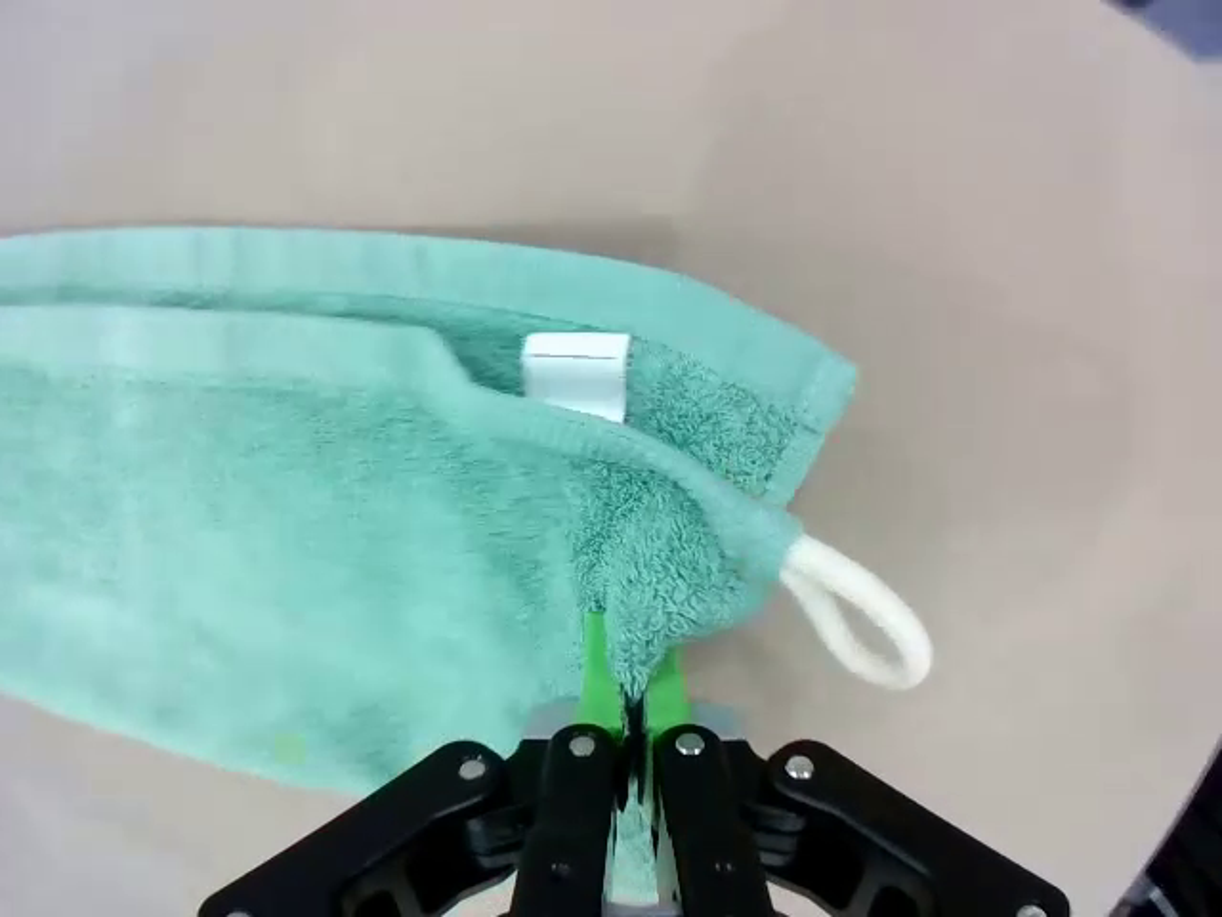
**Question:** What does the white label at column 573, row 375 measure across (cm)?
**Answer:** 2.4 centimeters

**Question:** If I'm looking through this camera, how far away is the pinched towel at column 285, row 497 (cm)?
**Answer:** 17.4 centimeters

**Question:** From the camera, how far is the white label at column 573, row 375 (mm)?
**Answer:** 159 millimeters

